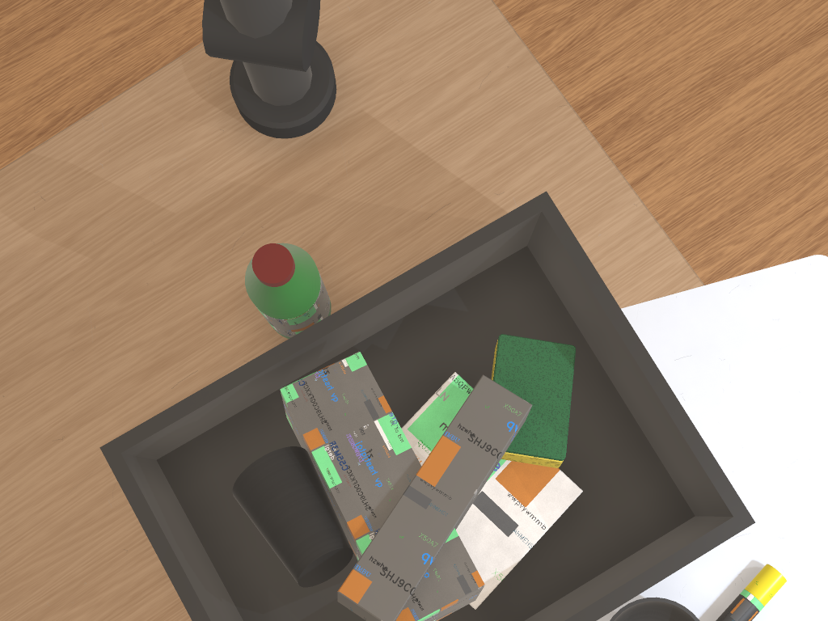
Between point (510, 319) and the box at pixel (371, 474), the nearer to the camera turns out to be the box at pixel (371, 474).
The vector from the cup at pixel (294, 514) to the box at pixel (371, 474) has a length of 6.4 cm.
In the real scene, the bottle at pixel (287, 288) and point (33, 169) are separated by 33.0 cm, point to point.
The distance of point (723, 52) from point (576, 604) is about 120.6 cm.
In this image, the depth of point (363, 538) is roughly 81.1 cm.
